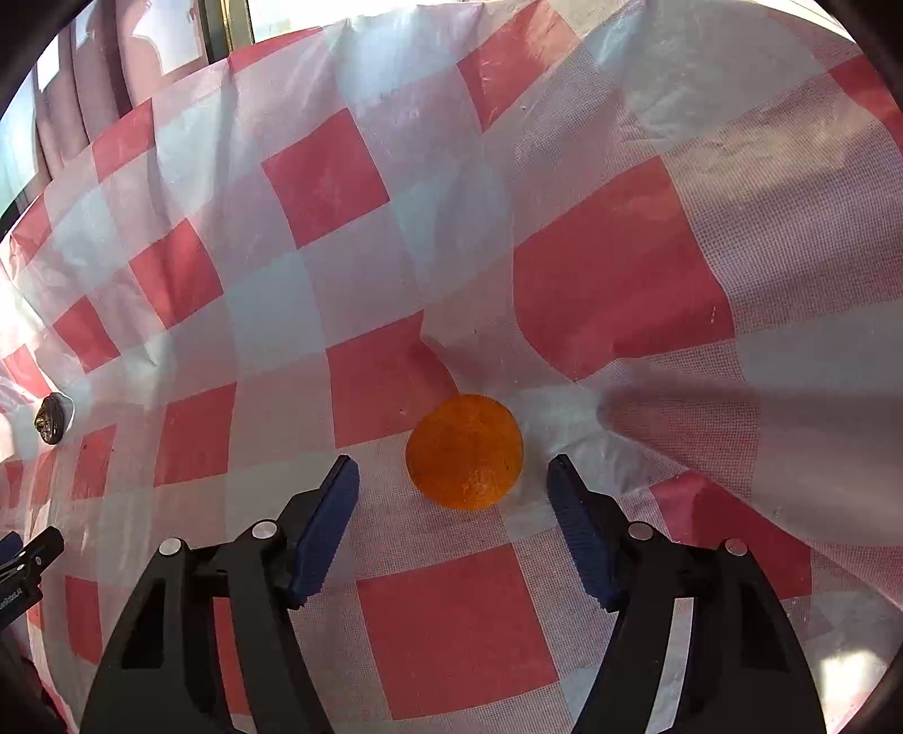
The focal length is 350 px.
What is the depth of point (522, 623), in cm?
9.3
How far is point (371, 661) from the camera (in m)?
0.09
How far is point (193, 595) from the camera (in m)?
0.05
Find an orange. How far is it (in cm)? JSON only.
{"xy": [465, 449], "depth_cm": 10.3}
